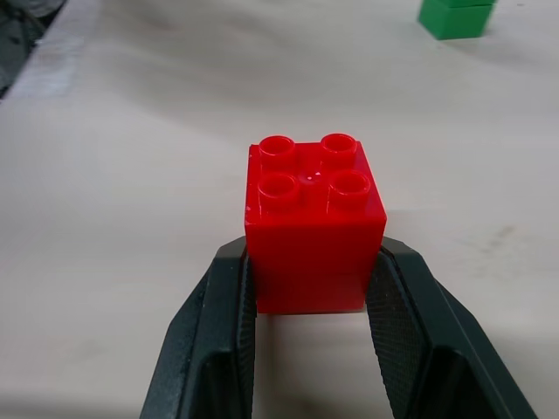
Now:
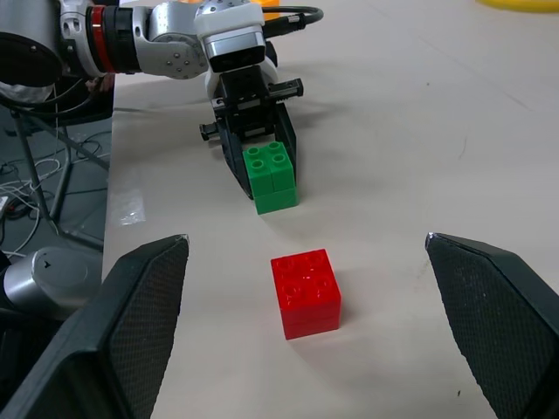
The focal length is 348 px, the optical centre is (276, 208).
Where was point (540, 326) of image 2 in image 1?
on the gripper
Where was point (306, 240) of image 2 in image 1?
hidden
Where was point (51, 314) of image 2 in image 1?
out of view
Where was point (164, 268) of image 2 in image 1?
on the gripper
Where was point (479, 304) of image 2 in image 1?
on the gripper
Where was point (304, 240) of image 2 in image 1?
hidden
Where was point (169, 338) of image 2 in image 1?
on the gripper
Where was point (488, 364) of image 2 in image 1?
on the gripper
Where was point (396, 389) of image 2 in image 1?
out of view
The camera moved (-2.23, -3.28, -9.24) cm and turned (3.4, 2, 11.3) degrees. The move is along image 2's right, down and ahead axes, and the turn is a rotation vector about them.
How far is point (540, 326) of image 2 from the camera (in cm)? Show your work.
Same point in image 1: it moves with the camera, so can't triangulate
Depth by eye ~ 6.0 cm
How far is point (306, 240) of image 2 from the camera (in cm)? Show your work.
Same point in image 1: hidden, so can't triangulate
Depth by eye ~ 23.2 cm
